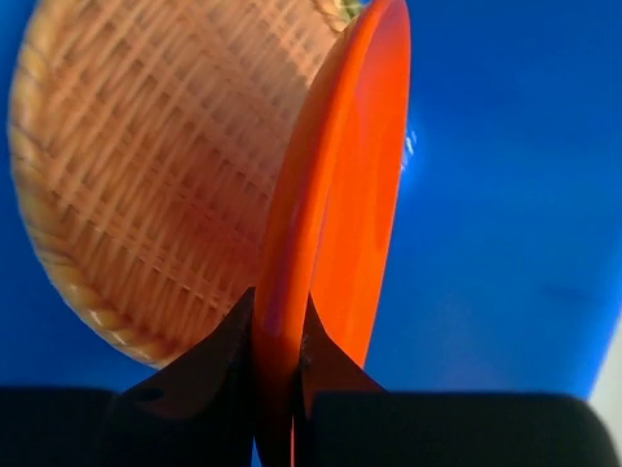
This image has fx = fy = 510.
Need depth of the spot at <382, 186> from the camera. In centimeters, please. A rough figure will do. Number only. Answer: 22
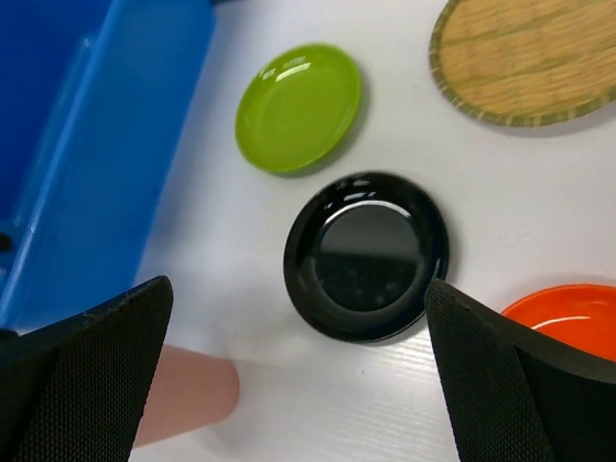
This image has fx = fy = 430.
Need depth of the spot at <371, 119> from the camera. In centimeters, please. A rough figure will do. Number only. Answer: 42
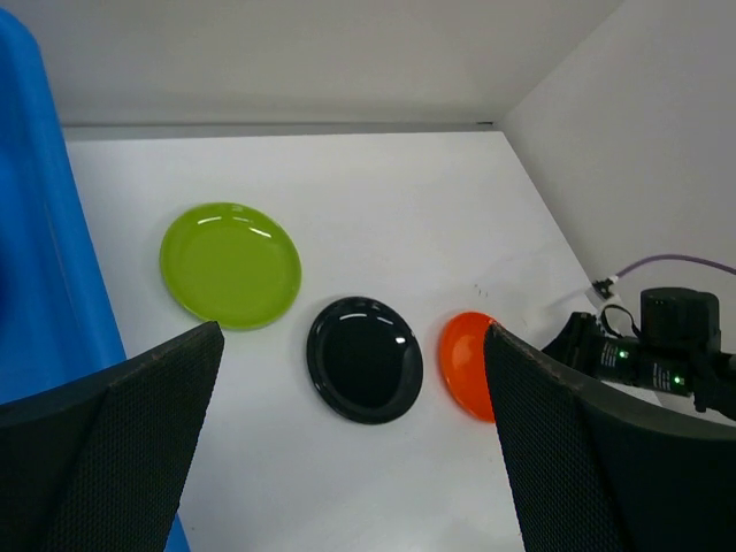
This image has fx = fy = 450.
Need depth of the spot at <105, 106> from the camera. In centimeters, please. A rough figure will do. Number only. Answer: 49
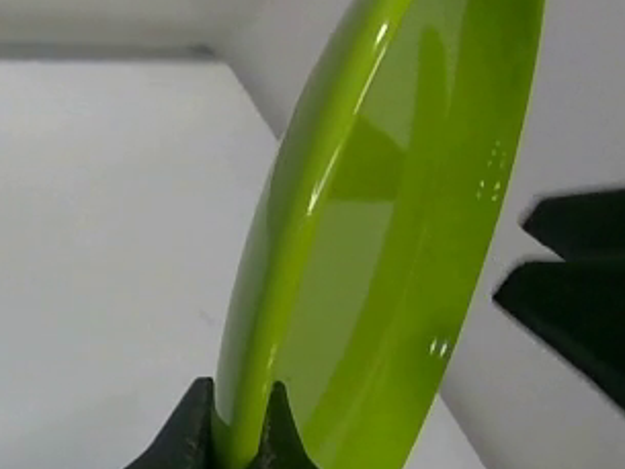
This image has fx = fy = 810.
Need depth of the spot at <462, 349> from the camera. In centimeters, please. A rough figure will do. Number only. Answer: 95
